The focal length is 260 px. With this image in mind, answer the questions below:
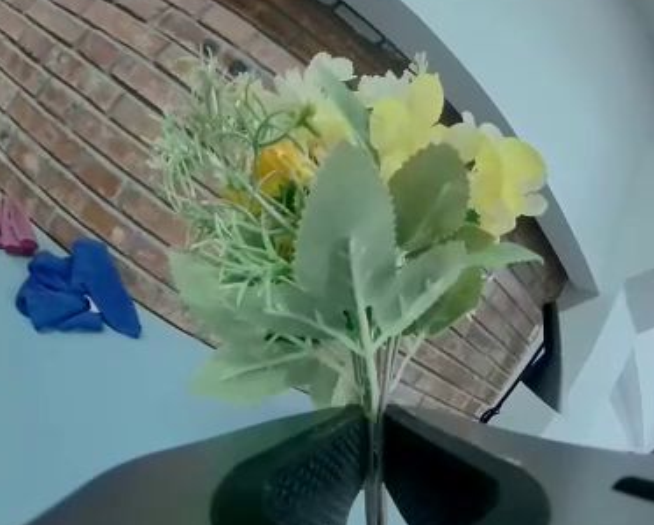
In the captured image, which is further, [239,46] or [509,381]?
[509,381]

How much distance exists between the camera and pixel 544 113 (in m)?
0.419

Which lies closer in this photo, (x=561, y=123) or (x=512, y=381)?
(x=561, y=123)

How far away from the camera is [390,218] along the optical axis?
87 millimetres

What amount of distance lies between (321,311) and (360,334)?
0.017 metres

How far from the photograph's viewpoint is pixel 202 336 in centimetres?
46.5

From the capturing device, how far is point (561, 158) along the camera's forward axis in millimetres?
446

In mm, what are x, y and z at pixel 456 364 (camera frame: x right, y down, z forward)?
(337, 270, 613)

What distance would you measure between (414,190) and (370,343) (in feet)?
0.196

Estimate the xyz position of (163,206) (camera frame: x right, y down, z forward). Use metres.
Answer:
(-0.279, -0.097, 0.427)

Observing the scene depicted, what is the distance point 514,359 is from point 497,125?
26.89 inches

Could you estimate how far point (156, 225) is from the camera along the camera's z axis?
428 mm

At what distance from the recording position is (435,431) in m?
0.071

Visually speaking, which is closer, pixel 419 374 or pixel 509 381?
pixel 419 374

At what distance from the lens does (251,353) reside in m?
0.110

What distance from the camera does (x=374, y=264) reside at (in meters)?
0.092

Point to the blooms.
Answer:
(409,122)

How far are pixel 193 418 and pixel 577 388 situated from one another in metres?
0.931
